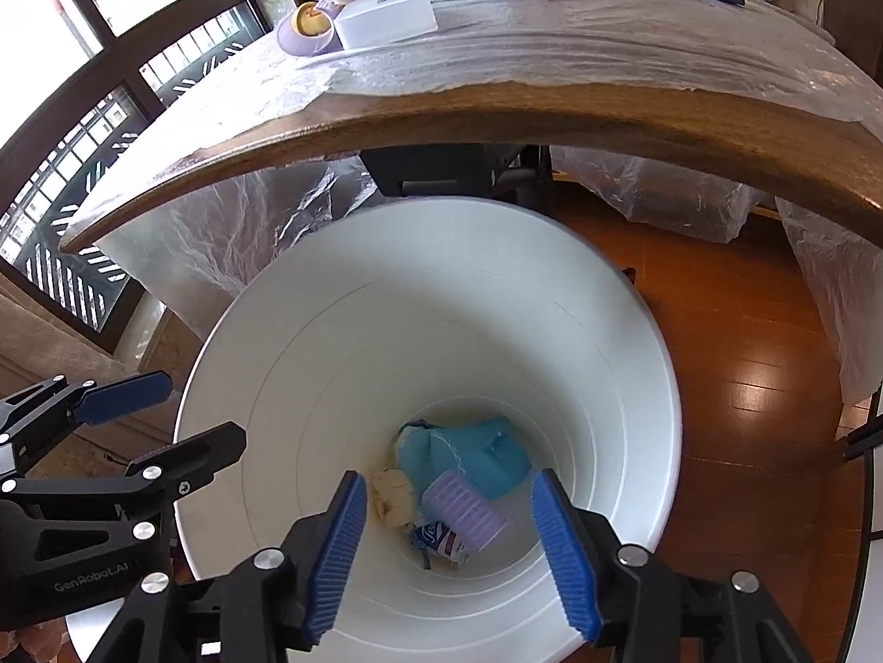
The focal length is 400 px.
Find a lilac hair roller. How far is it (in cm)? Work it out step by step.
Position in the image: (463, 514)
Edge pixels: (448, 526), (480, 493)
Size in the image = √((480 - 448)² + (526 - 493)²) = 46 px
True size ≈ 4.4 cm
Distance = focal length × true size / size in the image = 400 × 4.4 / 46 = 38.3 cm
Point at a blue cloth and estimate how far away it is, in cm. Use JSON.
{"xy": [477, 456], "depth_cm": 37.2}
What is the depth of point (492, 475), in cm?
37.6
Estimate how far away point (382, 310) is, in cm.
29.7
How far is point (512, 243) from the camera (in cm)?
21.7
